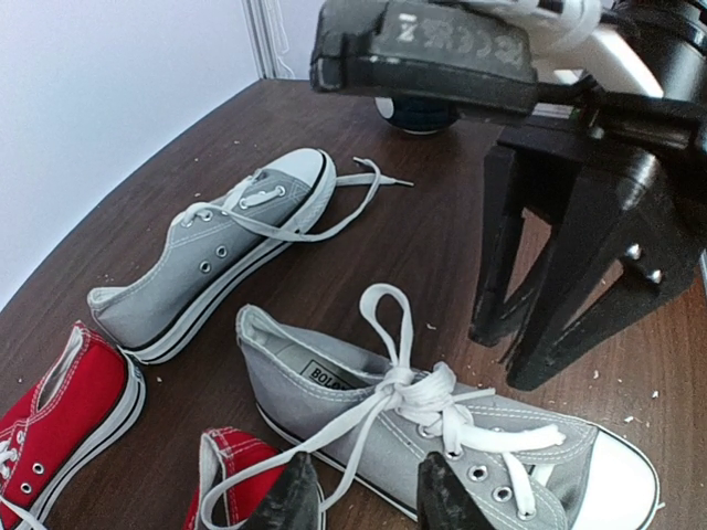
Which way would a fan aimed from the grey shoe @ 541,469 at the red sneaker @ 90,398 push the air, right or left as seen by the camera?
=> left
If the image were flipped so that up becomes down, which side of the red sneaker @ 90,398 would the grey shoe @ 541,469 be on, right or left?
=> right
